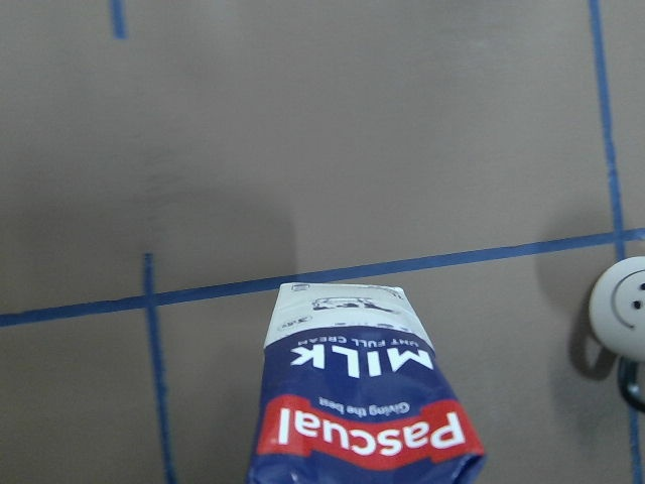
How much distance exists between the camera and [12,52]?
0.36m

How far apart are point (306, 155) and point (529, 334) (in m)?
0.24

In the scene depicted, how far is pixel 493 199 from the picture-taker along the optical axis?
1.306 feet

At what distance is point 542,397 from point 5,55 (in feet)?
1.69

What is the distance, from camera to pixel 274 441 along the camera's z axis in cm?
15.2

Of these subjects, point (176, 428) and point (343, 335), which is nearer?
point (343, 335)

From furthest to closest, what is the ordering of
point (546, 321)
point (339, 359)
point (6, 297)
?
point (546, 321), point (6, 297), point (339, 359)

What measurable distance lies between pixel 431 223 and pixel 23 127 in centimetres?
33.0

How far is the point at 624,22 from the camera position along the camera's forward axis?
408 mm

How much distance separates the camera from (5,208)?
358mm

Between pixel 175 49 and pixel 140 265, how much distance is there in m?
0.17

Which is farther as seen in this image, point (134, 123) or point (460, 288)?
point (460, 288)

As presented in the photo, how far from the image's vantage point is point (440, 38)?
39.0 cm

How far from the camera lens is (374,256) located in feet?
1.27

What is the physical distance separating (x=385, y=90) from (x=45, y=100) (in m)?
0.27

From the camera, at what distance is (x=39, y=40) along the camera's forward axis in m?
0.36

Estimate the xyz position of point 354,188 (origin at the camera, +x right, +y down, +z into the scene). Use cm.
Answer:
(2.6, -4.7, 38.5)

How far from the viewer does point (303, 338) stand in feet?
0.67

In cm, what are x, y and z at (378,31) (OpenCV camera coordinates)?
(4.5, -17.5, 38.5)

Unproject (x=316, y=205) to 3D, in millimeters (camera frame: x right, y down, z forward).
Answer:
(-5, -32, 382)

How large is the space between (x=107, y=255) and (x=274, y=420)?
261 mm

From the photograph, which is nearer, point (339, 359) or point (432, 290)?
point (339, 359)

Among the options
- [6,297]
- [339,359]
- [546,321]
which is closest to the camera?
[339,359]
